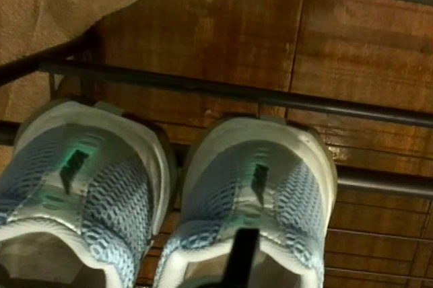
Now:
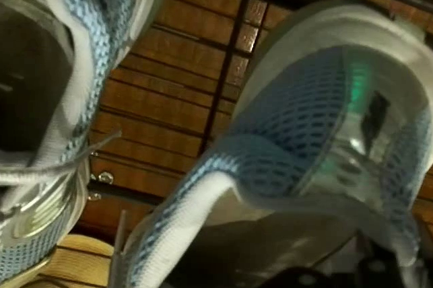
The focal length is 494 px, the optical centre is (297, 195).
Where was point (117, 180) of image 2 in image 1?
out of view
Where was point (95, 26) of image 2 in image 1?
[118, 259]
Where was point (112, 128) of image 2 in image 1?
hidden
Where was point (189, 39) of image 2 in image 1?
hidden
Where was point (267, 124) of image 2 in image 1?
moved
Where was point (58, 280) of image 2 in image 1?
out of view
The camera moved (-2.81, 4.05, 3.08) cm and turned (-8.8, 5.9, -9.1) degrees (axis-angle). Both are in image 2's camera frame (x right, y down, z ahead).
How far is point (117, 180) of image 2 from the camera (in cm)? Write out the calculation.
Match in image 1: out of view, so can't triangulate
Depth ≈ 68.3 cm
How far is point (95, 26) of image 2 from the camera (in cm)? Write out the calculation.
Match in image 1: (118, 259)
Lens distortion: small
Corrected for the turn = (118, 259) rotated by (8.8, -5.9, 9.1) degrees = (57, 150)
Shift in y = 150 − 26 = 124 px
Pixels from centre = 150 − 195 = -45 px
Depth = (focal length × move down − pixels from centre × move ahead) ÷ shift = (494 × 4.05 − (-45) × 3.08) ÷ 124 = (2000.7 − (-138.6)) ÷ 124 = 2139.3 ÷ 124 = 17.3 cm
